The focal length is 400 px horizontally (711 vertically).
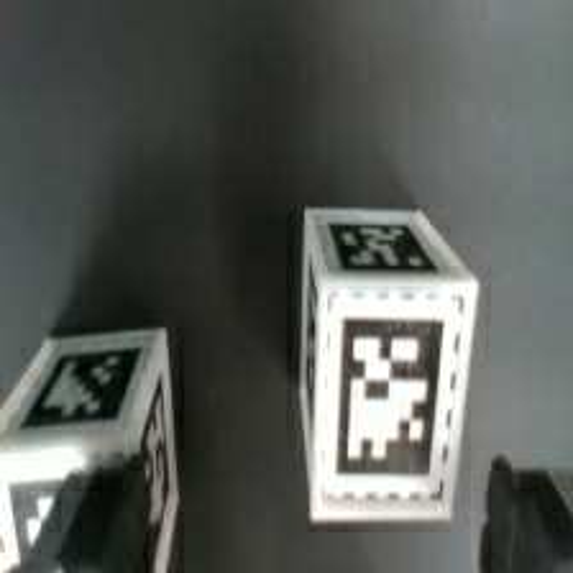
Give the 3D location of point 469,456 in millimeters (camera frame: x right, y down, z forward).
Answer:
(53, 29, 120)

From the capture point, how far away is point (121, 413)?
8.4 centimetres

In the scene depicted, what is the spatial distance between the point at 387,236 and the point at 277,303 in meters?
0.031

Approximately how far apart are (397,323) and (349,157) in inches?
1.29

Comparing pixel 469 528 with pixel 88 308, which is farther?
pixel 469 528

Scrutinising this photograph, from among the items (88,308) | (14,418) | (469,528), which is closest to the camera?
(14,418)

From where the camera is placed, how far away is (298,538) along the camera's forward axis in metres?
0.123

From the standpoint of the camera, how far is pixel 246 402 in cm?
11.2

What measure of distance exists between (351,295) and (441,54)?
0.152 ft

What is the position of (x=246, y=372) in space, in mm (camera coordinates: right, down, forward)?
(-12, 14, 110)

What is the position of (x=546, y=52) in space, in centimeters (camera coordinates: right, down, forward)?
(6.3, -3.2, 9.9)

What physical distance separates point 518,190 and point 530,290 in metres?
0.017

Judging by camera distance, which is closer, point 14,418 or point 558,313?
point 14,418

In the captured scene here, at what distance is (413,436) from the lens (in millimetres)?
82

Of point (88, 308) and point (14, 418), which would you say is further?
point (88, 308)

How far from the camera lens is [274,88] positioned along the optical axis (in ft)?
0.317

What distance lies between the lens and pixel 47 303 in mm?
103

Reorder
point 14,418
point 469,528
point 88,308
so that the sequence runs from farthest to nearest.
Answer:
point 469,528 > point 88,308 > point 14,418

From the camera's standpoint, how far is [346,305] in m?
0.076

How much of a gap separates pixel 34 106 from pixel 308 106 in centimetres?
6.4

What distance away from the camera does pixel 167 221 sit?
0.101m

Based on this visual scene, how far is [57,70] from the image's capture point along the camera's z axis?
0.093 metres
